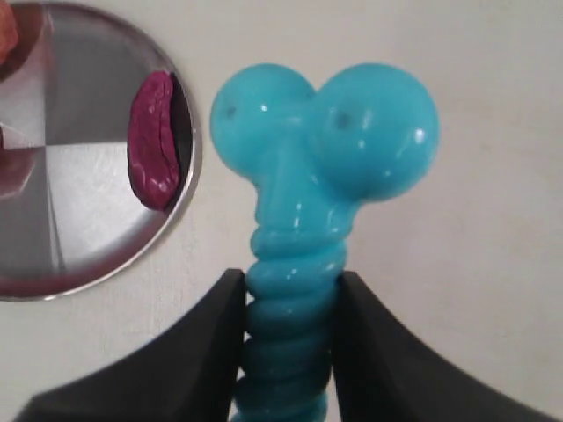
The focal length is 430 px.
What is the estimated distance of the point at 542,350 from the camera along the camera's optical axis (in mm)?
361

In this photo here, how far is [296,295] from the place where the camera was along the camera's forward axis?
102 millimetres

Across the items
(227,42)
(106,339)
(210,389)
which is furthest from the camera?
(227,42)

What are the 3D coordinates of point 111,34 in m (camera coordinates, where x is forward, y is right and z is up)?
(0.381, -0.147, 0.139)

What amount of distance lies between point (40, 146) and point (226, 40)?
185 mm

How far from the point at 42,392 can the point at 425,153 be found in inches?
14.30

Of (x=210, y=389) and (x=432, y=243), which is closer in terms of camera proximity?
(x=210, y=389)

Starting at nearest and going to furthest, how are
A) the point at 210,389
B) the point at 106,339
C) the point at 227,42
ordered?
1. the point at 210,389
2. the point at 106,339
3. the point at 227,42

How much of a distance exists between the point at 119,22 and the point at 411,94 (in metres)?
0.35

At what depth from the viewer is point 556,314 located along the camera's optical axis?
367mm

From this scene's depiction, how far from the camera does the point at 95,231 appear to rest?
35.8 cm

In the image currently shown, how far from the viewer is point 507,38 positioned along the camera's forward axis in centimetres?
40.9

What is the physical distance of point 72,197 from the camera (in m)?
0.36

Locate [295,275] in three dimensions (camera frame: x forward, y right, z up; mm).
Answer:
(101, 3, -19)

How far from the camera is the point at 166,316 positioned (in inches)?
13.89

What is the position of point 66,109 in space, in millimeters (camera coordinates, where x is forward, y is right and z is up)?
(373, -182, 72)

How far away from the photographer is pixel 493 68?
40.3cm

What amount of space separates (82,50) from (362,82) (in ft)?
1.16

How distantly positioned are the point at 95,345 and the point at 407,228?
0.895 ft

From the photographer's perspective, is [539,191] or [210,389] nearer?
[210,389]

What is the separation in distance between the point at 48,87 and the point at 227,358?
36.4 centimetres

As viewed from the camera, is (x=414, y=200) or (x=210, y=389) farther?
(x=414, y=200)

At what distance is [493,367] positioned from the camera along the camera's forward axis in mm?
357
